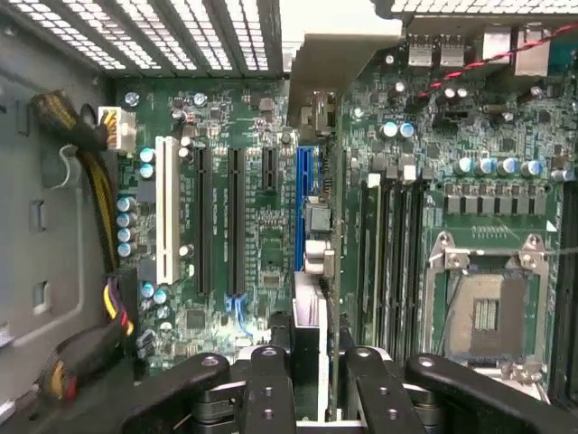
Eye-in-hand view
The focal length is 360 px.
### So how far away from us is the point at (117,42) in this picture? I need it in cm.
Around 16.6 cm.

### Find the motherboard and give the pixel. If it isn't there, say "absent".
(262,235)

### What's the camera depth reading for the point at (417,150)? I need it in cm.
21.5 cm from the camera.

